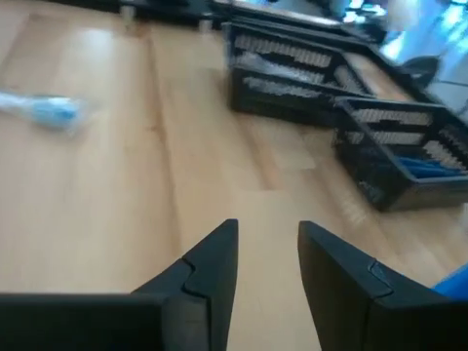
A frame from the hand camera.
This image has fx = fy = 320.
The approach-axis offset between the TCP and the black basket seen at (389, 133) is 23.8cm.
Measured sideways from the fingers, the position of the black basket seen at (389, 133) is 14.4cm to the right.
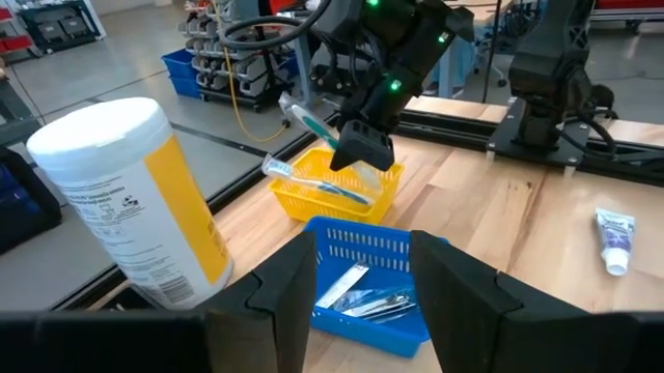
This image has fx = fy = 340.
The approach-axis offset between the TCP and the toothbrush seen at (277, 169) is 33.2cm.
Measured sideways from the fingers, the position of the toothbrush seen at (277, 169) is 8.7cm to the left.
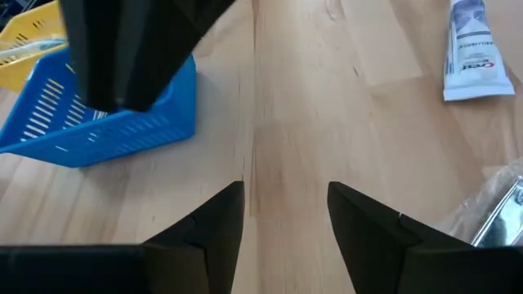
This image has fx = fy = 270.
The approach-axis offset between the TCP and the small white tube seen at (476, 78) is 8.1cm.
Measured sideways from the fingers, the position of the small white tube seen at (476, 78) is 12.9cm to the right.
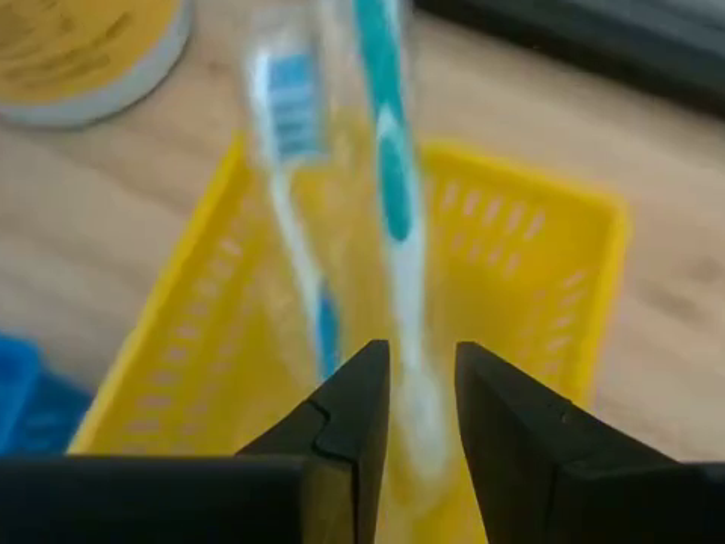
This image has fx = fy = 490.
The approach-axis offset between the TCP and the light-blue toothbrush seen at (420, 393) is 2.5cm.
